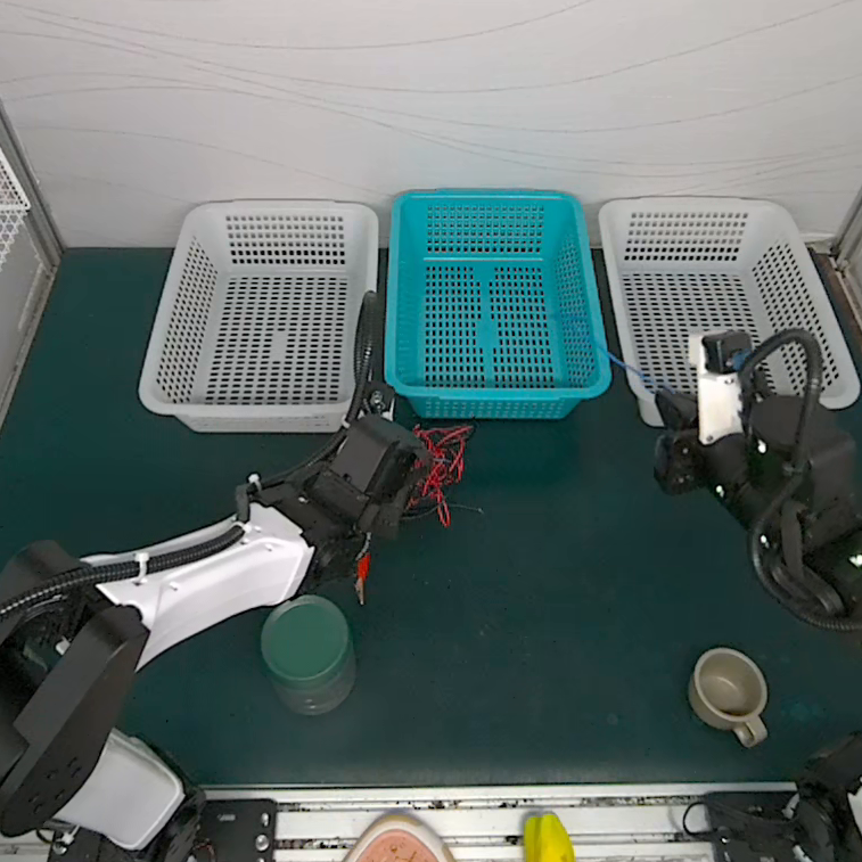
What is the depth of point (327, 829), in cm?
77.0
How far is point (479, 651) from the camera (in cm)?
87.9
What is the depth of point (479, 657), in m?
0.88
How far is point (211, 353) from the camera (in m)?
1.11
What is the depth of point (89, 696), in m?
0.43
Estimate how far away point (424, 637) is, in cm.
88.0
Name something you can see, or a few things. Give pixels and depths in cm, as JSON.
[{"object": "beige ceramic mug", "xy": [729, 687], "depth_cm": 84.1}, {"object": "green cylindrical container", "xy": [309, 661], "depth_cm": 75.2}]
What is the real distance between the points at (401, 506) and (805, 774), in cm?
41.1
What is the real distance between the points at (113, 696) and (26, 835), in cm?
8.6
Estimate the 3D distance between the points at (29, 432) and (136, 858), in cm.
57.5
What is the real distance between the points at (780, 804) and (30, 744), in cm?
67.2
